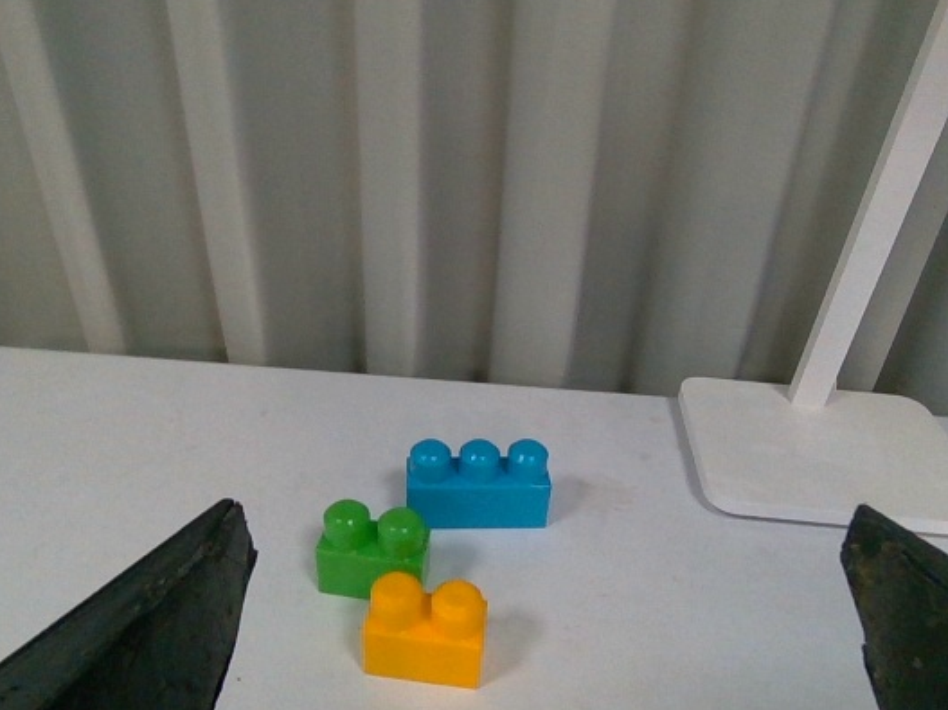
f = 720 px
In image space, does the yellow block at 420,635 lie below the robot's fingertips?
Yes.

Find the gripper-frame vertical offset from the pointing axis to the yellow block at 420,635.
Should be 23 centimetres down.

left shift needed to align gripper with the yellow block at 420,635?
Yes.

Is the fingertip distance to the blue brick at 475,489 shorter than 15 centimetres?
No.

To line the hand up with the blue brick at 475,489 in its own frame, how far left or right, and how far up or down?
Move 1 centimetre left and 22 centimetres down.

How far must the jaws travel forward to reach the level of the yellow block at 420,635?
Looks like 18 centimetres.

